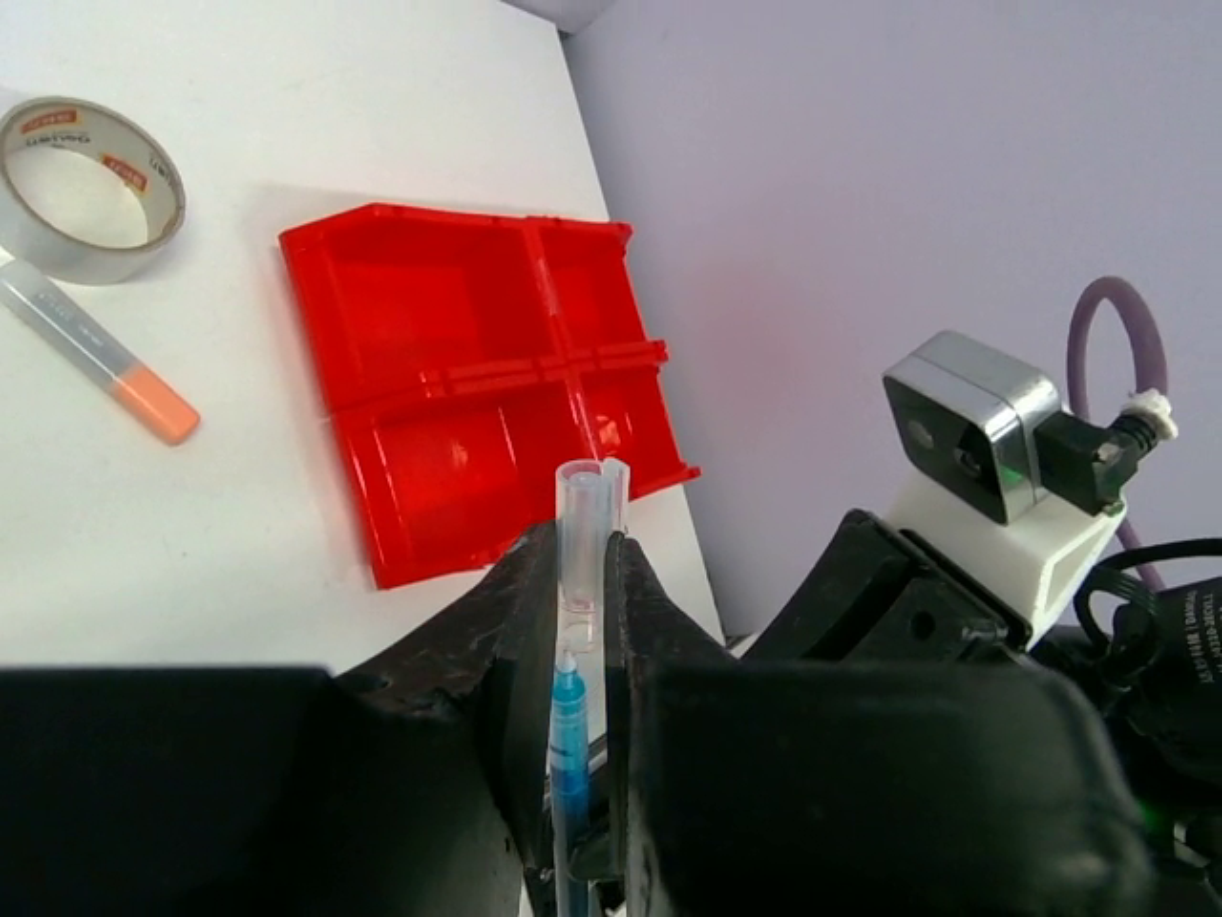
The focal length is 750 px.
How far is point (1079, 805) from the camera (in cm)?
3.0
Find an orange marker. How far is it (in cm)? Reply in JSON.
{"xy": [31, 297], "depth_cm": 38.5}
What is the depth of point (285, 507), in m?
0.472
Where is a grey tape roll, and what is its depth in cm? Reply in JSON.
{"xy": [86, 128], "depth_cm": 40.4}
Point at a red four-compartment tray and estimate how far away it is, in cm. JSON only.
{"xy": [524, 310], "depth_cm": 59.0}
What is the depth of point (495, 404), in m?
0.594
